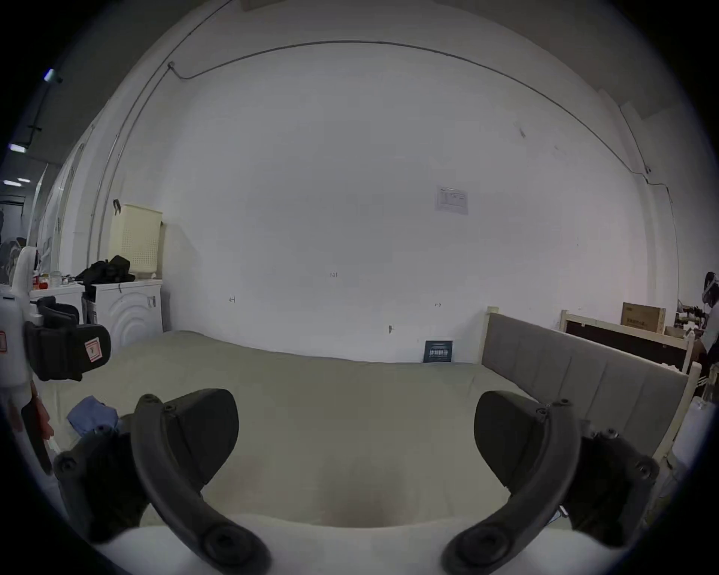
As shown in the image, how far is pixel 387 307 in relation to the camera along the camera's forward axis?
3.857ft

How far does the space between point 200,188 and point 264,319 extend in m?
1.069

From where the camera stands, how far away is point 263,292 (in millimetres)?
1167

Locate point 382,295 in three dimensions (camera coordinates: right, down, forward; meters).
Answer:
(0.130, 0.039, 1.173)

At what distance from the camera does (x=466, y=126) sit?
111.7cm

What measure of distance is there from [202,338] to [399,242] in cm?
134.4

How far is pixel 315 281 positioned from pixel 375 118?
1.141 m

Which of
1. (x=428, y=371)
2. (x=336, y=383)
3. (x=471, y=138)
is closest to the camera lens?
(x=336, y=383)

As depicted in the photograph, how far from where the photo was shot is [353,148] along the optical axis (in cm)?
112.8

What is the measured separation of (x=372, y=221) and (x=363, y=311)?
19.92 inches

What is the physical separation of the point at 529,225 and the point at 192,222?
2369mm

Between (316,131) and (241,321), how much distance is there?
1294 mm

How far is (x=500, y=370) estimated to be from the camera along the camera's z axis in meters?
0.874

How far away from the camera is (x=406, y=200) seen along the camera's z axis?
1150 millimetres

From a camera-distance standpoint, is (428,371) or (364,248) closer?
(428,371)

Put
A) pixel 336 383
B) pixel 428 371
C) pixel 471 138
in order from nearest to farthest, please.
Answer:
pixel 336 383, pixel 428 371, pixel 471 138

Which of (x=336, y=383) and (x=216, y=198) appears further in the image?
(x=216, y=198)

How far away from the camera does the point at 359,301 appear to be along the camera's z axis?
46.20 inches

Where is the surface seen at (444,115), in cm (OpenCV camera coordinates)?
(60.6, -123.5, 111.3)

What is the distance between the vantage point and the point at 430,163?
1137 mm

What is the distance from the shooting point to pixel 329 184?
44.87 inches

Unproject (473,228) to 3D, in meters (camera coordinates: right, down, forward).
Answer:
(0.699, -0.363, 1.157)

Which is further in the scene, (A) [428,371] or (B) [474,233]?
(B) [474,233]
